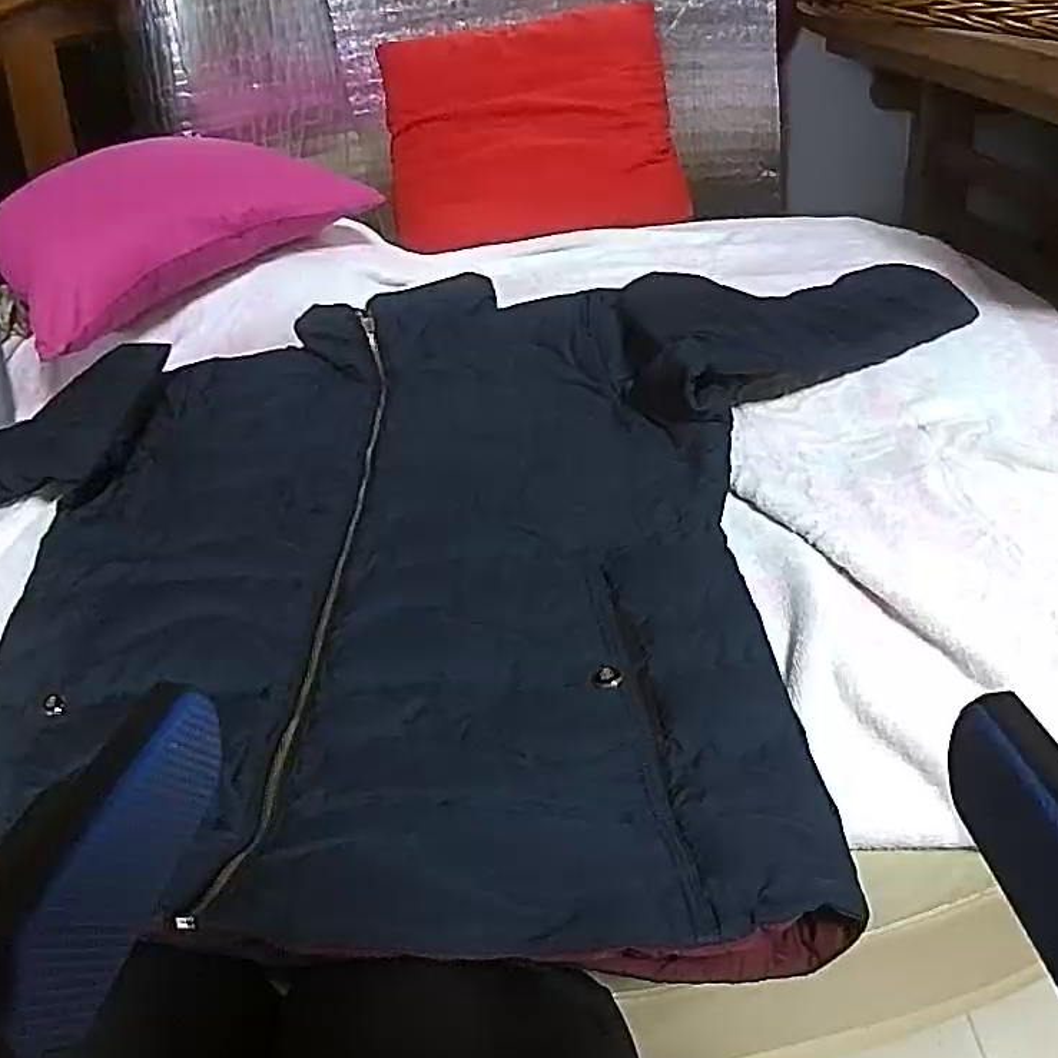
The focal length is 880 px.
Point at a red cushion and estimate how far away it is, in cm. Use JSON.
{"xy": [518, 130], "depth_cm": 118.4}
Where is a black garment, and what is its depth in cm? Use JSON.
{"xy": [431, 544], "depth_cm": 55.1}
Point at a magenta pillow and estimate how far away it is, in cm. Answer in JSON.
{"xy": [120, 226], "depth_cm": 81.6}
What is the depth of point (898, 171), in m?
1.421
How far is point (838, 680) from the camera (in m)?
0.440
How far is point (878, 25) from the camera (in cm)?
100.8
